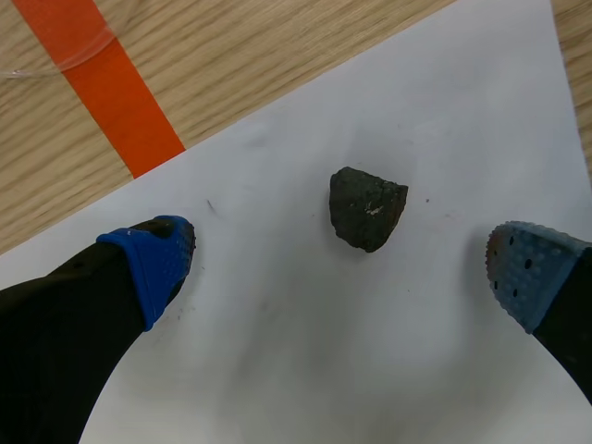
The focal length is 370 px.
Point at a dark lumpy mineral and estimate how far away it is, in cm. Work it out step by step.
Location: (367, 207)
Edges: (350, 244), (373, 176)
Apparent size = √((373 - 350)² + (244 - 176)²) = 72 px
Real size ≈ 2.2 cm
Depth = focal length · real size / apparent size = 370 · 2.2 / 72 = 11.3 cm
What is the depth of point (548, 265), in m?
0.08
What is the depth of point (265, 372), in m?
0.15
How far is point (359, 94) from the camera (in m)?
0.11
